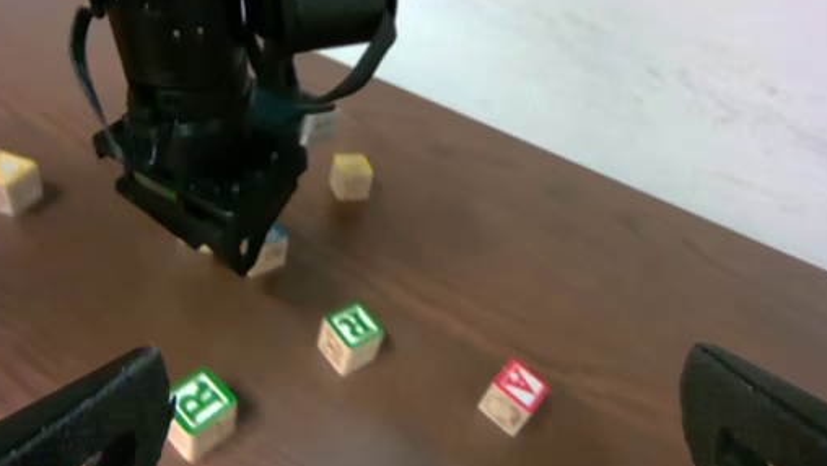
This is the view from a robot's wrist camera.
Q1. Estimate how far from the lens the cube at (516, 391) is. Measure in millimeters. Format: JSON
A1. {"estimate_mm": 341}

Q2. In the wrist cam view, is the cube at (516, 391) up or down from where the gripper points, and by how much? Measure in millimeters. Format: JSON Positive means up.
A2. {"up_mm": -186}

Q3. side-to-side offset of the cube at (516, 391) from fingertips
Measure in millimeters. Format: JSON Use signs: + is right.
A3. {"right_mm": 63}

